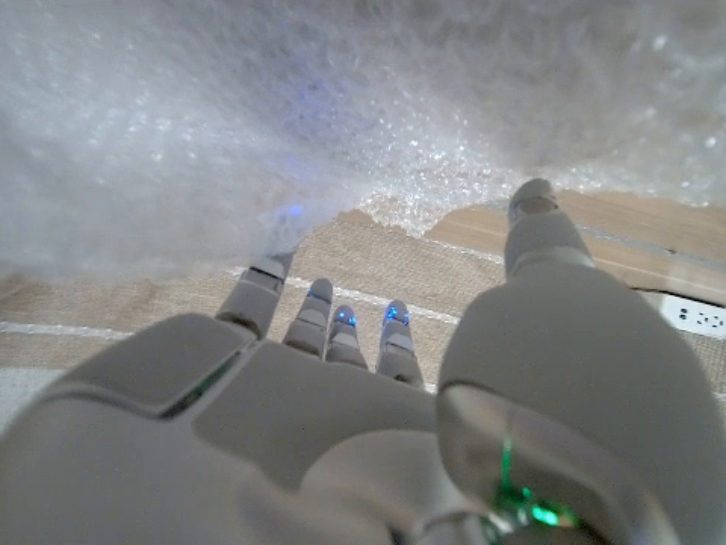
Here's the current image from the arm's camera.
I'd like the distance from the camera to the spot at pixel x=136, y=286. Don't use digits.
forty-nine centimetres

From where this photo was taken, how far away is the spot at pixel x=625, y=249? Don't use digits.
twenty-eight centimetres

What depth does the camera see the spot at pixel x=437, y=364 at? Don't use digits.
fifty-four centimetres

